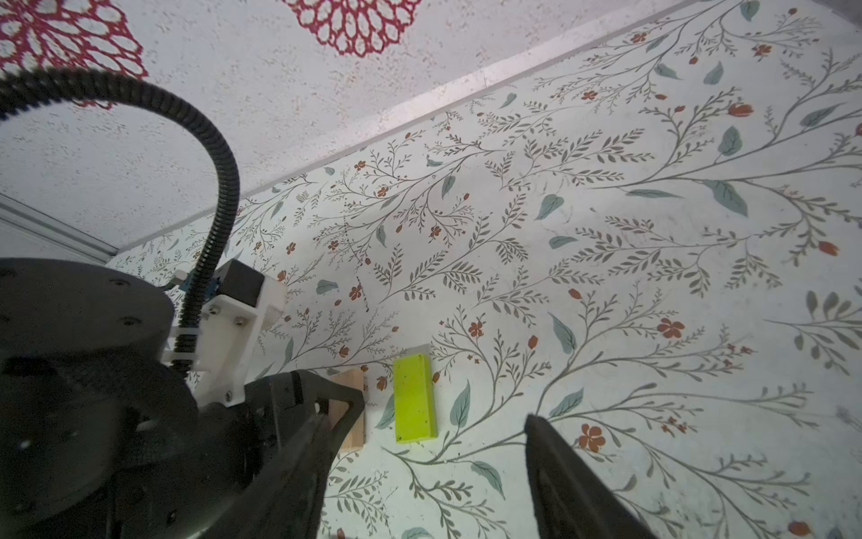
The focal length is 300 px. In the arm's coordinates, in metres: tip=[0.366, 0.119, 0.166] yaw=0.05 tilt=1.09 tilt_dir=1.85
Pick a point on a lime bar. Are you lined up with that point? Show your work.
Lime bar: at (411, 369)
Spot straight below the gripper: (513, 453)
Error right in the picture ≈ -0.071 m
Error up in the picture ≈ 0.058 m
Picture right, in the arm's axes = (cos(yaw), sin(yaw)) = (cos(0.05), sin(0.05)) = (0.999, 0.050)
Picture up, in the arm's axes = (-sin(yaw), cos(yaw)) = (-0.050, 0.999)
Move = error right × picture right + error up × picture up = -0.071 × (0.999, 0.050) + 0.058 × (-0.050, 0.999) = (-0.074, 0.054) m
Goal = tip + move = (0.366, 0.119) + (-0.074, 0.054) = (0.292, 0.173) m
Distance to move = √((-0.074)² + 0.054²) = 0.092 m
Lined up (within 0.02 m)? 0.092 ≥ 0.02, so no
